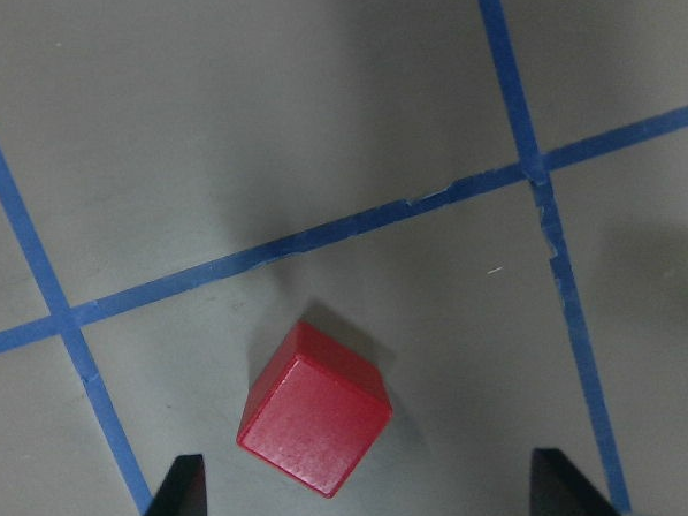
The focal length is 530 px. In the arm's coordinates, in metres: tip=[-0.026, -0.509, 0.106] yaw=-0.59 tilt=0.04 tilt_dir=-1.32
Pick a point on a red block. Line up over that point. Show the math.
Red block: at (318, 407)
Going straight down, the gripper lands at: (349, 391)
Gap right in the picture ≈ -0.013 m
Gap up in the picture ≈ -0.006 m
Picture right, in the arm's axes = (cos(yaw), sin(yaw)) = (cos(-0.59), sin(-0.59)) = (0.831, -0.556)
Picture up, in the arm's axes = (-sin(yaw), cos(yaw)) = (0.556, 0.831)
Move = gap right × picture right + gap up × picture up = -0.013 × (0.831, -0.556) + (-0.006) × (0.556, 0.831) = (-0.014, 0.002) m
Target = tip + move = (-0.026, -0.509) + (-0.014, 0.002) = (-0.040, -0.507) m
Length of the move = √((-0.014)² + 0.002²) = 0.014 m
Lined up before moving (within 0.02 m)? 0.014 < 0.02, so yes
